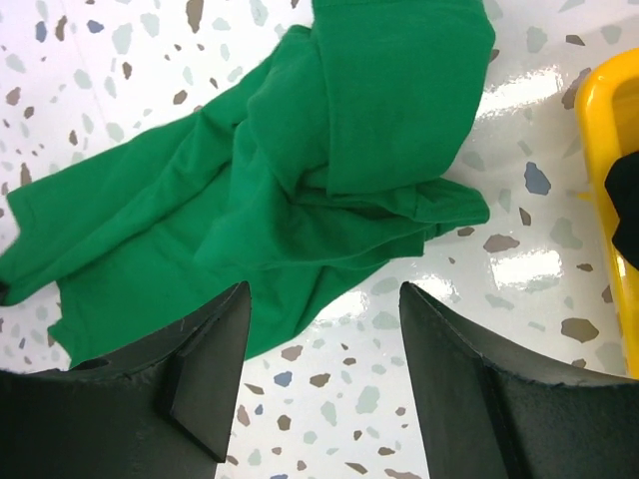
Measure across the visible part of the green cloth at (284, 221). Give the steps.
Real size ~ 16.3 cm
Edge pixels: (212, 101), (331, 299)
Size in pixels = sqrt((331 - 212)**2 + (299 - 101)**2) = 231 px
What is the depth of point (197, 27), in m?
0.28
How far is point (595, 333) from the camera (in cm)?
24.4
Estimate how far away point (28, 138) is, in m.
0.35
